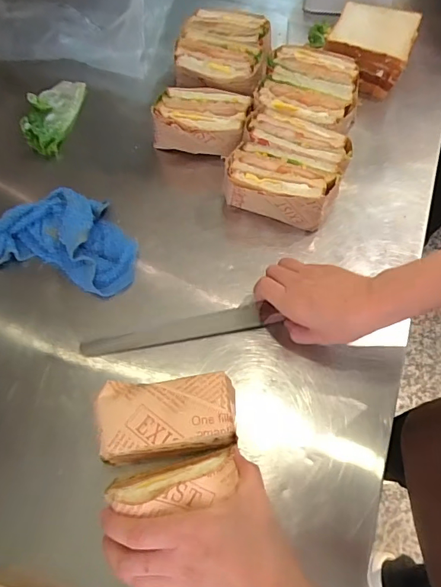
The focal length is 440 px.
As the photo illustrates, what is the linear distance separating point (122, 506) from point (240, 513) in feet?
0.308

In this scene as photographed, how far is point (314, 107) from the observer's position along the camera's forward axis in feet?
1.869

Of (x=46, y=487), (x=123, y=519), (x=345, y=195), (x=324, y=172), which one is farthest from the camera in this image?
(x=345, y=195)

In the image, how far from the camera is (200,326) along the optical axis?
19.48 inches

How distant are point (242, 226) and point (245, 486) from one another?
1.038 feet

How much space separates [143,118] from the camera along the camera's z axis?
67.0 cm

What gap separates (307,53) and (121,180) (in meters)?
0.322

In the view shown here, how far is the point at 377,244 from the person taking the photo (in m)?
0.538

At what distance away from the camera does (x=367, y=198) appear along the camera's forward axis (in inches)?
22.80

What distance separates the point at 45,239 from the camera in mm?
532

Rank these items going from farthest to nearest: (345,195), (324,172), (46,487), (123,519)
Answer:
(345,195)
(324,172)
(46,487)
(123,519)

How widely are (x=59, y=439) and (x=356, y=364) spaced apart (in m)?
0.328

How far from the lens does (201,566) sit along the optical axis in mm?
323

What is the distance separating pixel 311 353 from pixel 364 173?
0.914 ft

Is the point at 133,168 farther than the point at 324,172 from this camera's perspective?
Yes

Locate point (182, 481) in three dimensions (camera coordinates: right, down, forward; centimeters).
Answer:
(-3.1, 15.1, 35.2)

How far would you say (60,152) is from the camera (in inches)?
24.99

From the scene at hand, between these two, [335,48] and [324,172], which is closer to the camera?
[324,172]

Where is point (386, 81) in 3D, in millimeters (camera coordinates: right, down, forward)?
(245, -314, 644)

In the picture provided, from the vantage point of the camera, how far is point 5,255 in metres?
0.538

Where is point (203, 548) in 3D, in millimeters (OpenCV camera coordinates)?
(-12, 188, 322)

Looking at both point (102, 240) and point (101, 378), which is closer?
point (101, 378)

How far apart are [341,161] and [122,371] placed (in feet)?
1.165
